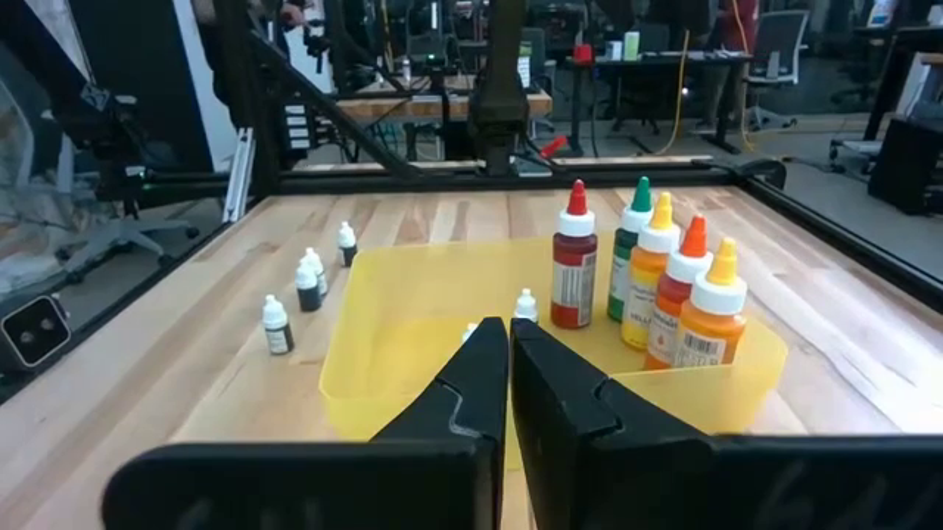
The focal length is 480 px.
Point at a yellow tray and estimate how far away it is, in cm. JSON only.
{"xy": [423, 289], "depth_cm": 40.9}
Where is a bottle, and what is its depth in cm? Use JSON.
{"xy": [575, 237], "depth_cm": 36.4}
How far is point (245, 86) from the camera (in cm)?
68.6
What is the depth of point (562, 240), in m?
0.370
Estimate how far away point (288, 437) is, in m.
0.301
